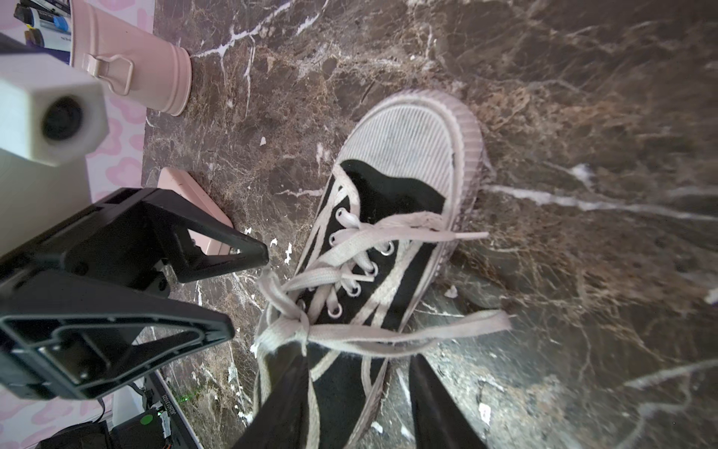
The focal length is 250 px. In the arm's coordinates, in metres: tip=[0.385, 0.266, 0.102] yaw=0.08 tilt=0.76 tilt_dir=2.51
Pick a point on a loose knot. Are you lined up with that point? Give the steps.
Loose knot: at (304, 321)
Where the gripper would land, going straight down: (400, 333)
Gap right in the picture ~ -0.042 m
Gap up in the picture ~ 0.004 m
Picture right, in the arm's axes = (cos(yaw), sin(yaw)) = (cos(0.08), sin(0.08)) = (0.997, 0.080)
Picture up, in the arm's axes = (-sin(yaw), cos(yaw)) = (-0.080, 0.997)
Move = gap right * picture right + gap up * picture up = -0.042 * (0.997, 0.080) + 0.004 * (-0.080, 0.997) = (-0.042, 0.001) m
New position = tip + move = (0.385, 0.266) + (-0.042, 0.001) = (0.343, 0.267) m
Distance to move = sqrt((-0.042)**2 + 0.001**2) = 0.042 m
Lined up (within 0.02 m)? 0.042 >= 0.02, so no
